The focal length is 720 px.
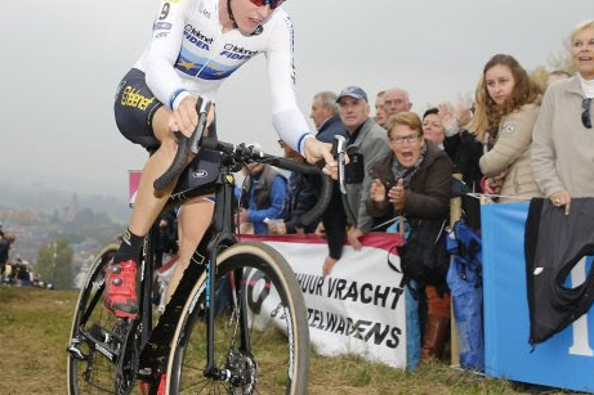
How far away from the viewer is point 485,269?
20.0 ft

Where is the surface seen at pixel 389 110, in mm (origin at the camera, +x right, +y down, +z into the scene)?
(1158, -1094, 9088)

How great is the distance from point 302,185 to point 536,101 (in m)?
2.70

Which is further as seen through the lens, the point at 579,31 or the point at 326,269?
the point at 326,269

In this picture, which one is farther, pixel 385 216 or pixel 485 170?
pixel 385 216

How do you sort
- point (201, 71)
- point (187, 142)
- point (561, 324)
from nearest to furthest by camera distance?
1. point (187, 142)
2. point (201, 71)
3. point (561, 324)

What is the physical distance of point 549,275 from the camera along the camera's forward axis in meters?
5.34

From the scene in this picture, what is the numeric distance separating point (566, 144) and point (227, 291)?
3361 millimetres

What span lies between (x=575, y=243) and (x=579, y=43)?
1.61 meters

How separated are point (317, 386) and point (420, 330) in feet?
4.94

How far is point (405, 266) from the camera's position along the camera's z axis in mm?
6511

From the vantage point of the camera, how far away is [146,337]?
4.06 meters

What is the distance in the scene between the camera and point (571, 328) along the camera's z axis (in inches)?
209

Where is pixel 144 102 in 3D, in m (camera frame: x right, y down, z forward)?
(-0.87, -0.54, 4.10)

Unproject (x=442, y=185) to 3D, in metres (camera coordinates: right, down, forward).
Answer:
(1.33, -0.10, 6.65)

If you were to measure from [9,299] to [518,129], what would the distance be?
16.0 meters

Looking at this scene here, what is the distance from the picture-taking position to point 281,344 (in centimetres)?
775

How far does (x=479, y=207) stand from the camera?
20.5 feet

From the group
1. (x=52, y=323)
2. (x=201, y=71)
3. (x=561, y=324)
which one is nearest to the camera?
(x=201, y=71)

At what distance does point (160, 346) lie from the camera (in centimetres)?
398

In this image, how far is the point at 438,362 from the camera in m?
6.47

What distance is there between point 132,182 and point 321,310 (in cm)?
257

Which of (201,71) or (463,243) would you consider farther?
(463,243)
